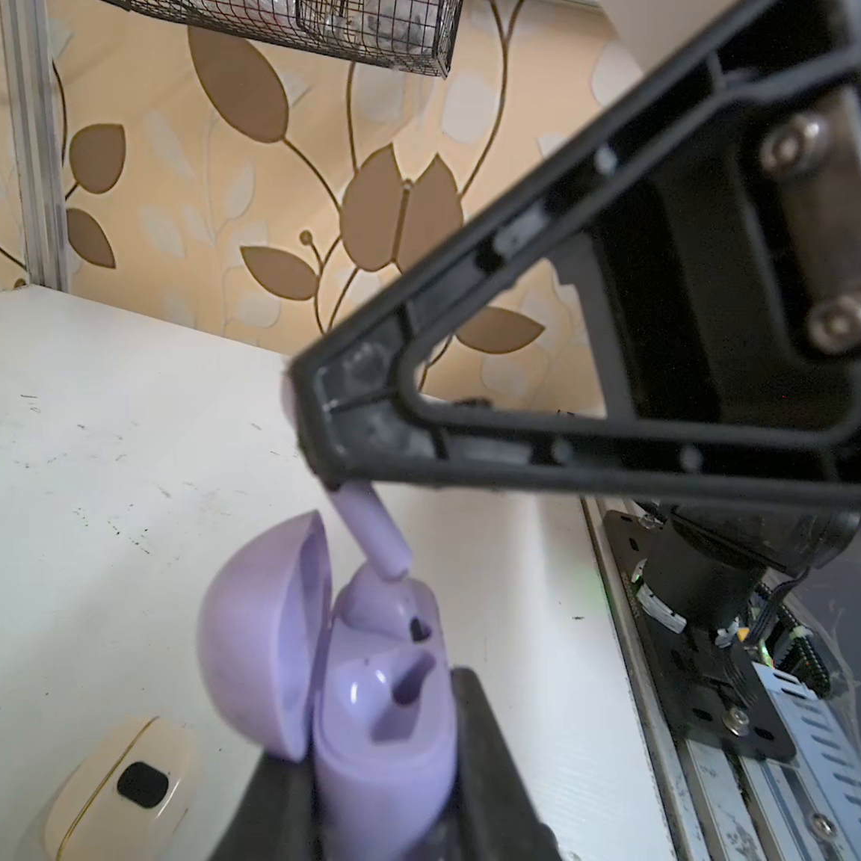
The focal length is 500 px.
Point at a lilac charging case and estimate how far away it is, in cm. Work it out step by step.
Position in the image: (306, 669)
Opposite edges: (263, 746), (438, 614)
Apparent size = √((438 - 263)² + (746 - 614)²) = 219 px
Actual size ≈ 3.7 cm
Distance = focal length · actual size / apparent size = 500 · 3.7 / 219 = 8.4 cm
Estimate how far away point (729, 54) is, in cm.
6.7
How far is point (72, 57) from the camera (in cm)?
59.6
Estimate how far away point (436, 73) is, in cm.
50.0
